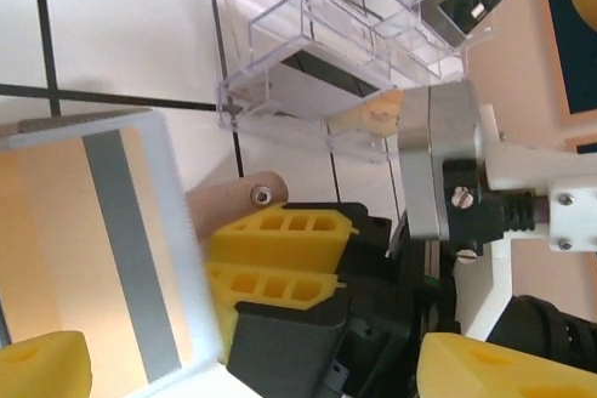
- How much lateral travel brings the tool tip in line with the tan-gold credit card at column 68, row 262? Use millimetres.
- 57 millimetres left, roughly.
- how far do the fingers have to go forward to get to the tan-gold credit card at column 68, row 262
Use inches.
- Around 2.0 inches forward.
